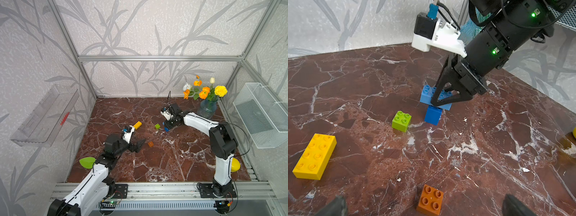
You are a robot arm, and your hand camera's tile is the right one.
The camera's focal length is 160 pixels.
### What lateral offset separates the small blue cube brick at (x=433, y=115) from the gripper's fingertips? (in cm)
1.9 to the right

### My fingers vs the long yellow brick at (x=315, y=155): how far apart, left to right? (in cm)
16.5 to the left

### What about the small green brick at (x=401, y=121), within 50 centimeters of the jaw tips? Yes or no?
Yes

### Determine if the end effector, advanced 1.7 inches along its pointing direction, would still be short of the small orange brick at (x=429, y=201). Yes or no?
Yes

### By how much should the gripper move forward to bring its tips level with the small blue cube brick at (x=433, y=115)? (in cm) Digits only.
24.4

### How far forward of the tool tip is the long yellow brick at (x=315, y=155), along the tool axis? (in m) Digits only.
0.121

